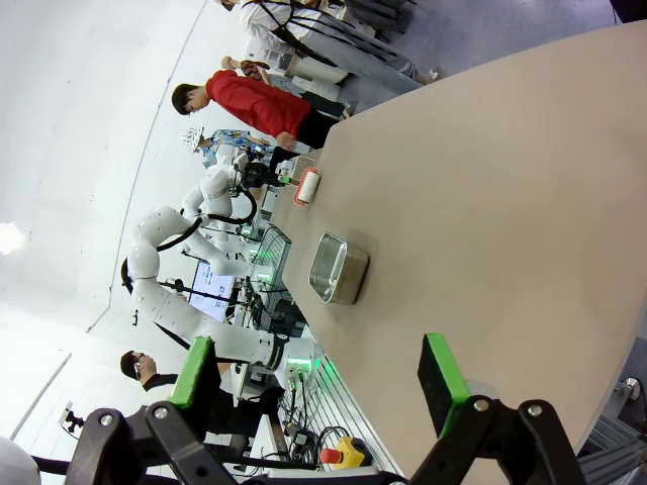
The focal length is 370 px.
| the table at column 505, row 202 observed depth | 40.2 cm |
| direct distance the surface at column 566, row 245–the surface at column 91, row 157 | 505.0 cm |
| less depth (the surface at column 128, row 82 vs the surface at column 361, row 217) | the surface at column 361, row 217 |
| the surface at column 566, row 245 or the surface at column 91, row 157 farther away | the surface at column 91, row 157 |
| the surface at column 71, row 155 depth beyond the surface at column 391, row 163 | 312.6 cm |
| measured depth of the surface at column 452, row 265 | 46.9 cm |
| true distance the surface at column 361, row 217 to the table at column 505, row 202 | 42.4 cm |
| 3D dist the surface at column 128, row 82 to the surface at column 452, row 265 | 496.5 cm |
